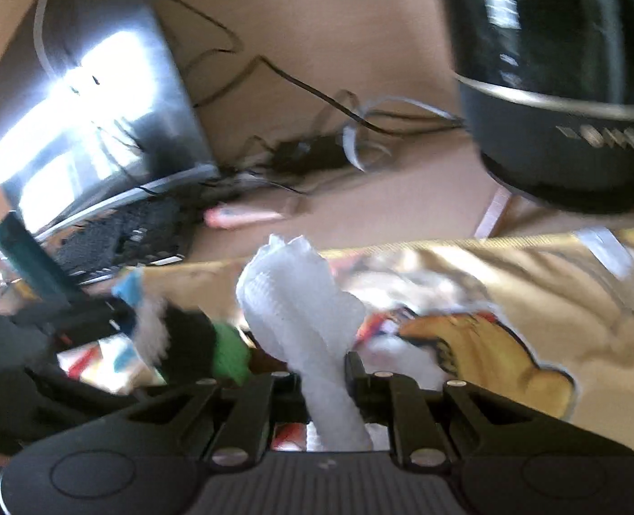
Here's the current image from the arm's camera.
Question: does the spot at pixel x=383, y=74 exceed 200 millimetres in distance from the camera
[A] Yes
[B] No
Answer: [A]

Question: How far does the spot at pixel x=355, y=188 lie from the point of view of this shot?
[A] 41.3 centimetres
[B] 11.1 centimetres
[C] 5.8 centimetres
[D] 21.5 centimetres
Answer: [A]

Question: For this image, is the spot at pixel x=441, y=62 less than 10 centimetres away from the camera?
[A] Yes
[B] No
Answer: [B]

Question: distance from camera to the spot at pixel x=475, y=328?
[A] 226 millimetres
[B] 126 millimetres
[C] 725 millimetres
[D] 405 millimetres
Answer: [A]

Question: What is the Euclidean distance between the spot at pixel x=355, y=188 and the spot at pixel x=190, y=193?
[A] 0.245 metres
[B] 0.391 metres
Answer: [A]

